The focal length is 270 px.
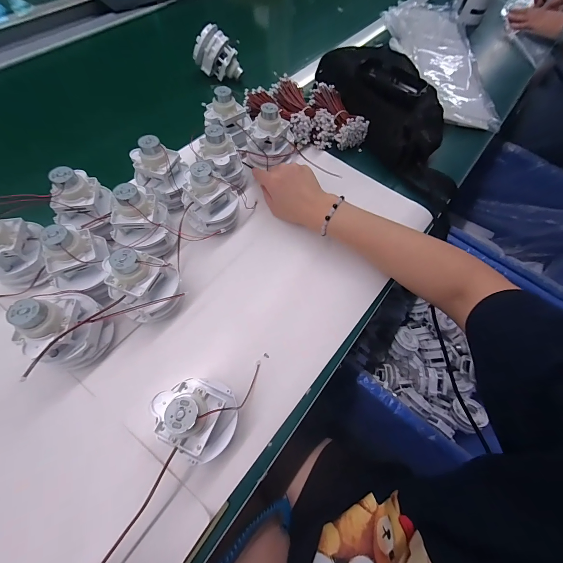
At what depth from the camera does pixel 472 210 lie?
0.939 metres

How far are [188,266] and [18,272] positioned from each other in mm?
174

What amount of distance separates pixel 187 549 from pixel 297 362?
20.4cm

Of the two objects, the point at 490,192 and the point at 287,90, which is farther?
the point at 490,192

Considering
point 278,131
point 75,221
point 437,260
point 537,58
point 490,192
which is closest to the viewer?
point 437,260

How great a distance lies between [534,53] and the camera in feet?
2.178

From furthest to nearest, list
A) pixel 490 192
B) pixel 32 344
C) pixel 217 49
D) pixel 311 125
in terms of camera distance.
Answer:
pixel 490 192, pixel 217 49, pixel 311 125, pixel 32 344

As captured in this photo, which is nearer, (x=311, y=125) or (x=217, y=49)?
(x=311, y=125)

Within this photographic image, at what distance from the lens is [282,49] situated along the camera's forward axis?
46.17 inches

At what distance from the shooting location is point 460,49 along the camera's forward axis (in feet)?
1.978

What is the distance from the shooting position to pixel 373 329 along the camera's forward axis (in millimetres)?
698

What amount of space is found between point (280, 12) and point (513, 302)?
1309mm

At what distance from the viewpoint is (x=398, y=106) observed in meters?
0.417

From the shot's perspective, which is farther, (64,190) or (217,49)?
(217,49)

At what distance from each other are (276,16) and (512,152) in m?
1.015

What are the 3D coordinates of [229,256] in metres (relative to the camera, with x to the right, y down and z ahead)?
(-0.069, -0.034, 0.361)

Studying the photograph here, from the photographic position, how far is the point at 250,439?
0.288 metres

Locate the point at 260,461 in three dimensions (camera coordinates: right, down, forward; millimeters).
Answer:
(-20, 172, 261)

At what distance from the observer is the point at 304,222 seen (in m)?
0.372

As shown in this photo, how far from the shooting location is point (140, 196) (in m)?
0.300

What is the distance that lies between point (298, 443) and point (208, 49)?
28.78 inches

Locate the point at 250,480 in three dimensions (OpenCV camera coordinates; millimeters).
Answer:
(-29, 187, 255)

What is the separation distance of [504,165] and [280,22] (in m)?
1.011
